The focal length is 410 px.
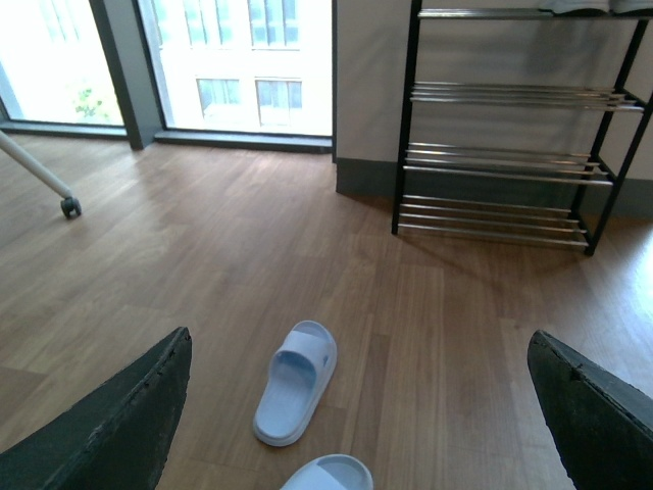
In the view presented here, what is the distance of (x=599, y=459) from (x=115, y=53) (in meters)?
1.947

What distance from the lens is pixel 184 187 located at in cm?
139.1

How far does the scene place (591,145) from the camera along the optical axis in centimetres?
115.3

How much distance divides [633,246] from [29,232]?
1.653 m

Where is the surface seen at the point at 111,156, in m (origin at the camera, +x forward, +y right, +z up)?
(1.640, -0.875, 0.378)

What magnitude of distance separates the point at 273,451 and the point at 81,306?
0.555m

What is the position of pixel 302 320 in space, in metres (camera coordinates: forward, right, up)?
(0.835, -0.050, -0.144)

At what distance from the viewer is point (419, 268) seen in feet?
3.219

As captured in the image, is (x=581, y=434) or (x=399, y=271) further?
(x=399, y=271)

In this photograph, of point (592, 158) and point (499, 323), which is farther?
point (592, 158)

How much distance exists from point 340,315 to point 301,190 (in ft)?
2.086

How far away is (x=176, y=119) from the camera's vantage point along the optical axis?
1966 mm

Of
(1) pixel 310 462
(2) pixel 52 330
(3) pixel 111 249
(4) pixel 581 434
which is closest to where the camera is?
(4) pixel 581 434

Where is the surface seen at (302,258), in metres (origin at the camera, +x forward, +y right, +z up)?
(1.023, -0.061, -0.023)

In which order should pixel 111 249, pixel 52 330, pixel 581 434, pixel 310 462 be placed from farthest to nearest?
pixel 111 249, pixel 52 330, pixel 310 462, pixel 581 434

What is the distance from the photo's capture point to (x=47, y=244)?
3.533ft

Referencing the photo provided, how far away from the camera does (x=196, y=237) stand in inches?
43.75

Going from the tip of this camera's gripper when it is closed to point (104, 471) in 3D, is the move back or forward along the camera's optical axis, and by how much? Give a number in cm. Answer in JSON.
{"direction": "back", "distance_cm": 3.4}

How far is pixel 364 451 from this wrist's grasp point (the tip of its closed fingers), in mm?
580

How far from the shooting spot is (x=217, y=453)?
1.996 feet

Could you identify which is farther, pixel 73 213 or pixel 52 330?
pixel 73 213

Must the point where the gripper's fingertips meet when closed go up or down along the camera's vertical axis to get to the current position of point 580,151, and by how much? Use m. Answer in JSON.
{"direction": "up", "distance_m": 0.307}

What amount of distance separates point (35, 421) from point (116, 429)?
2.515ft

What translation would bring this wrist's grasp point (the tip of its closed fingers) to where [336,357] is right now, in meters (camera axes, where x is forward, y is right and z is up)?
(0.645, 0.009, -0.176)

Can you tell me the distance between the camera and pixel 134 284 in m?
0.937

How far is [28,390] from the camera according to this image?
698 mm

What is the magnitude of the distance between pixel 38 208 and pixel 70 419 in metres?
1.470
